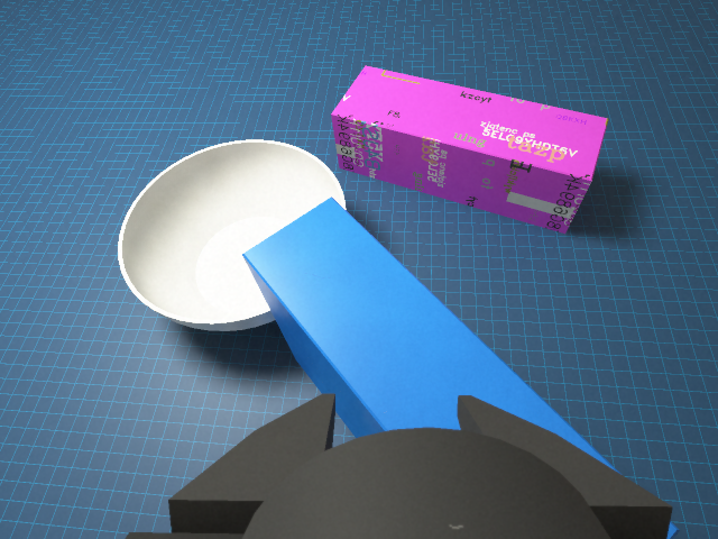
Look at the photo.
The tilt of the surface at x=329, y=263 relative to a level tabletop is 0°.
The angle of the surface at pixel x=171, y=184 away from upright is 13°.
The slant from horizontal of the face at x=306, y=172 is 71°.
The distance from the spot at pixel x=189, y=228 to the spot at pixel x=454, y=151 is 0.196 metres.
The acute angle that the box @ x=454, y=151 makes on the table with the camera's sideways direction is 25°.
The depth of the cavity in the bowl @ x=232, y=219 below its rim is 0.049 metres.
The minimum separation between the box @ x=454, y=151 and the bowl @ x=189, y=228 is 0.036 metres.
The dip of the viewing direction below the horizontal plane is 58°.
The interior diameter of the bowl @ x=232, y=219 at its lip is 0.138 metres.
